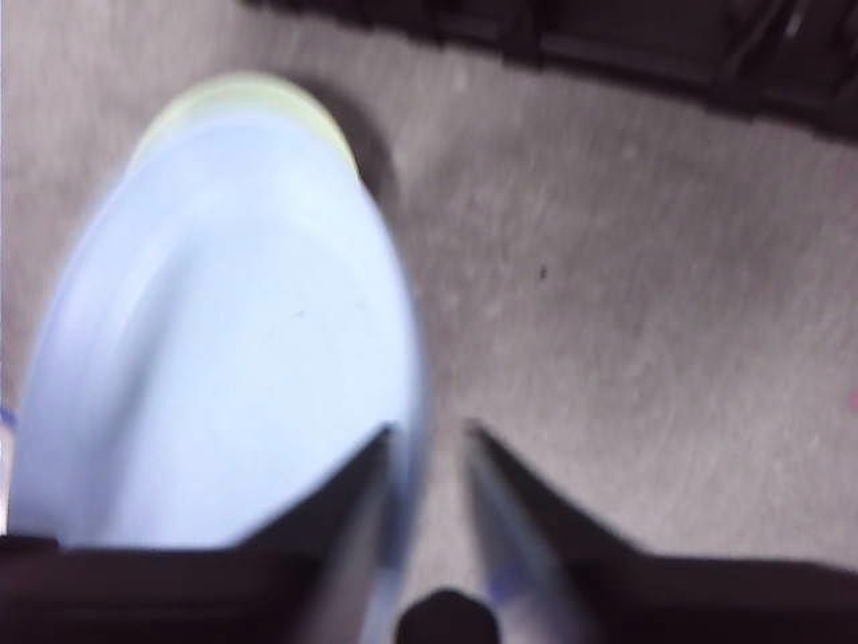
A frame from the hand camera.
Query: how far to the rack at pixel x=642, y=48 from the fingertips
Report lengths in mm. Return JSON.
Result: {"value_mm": 261}
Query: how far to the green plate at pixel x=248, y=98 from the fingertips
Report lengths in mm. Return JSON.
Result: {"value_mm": 319}
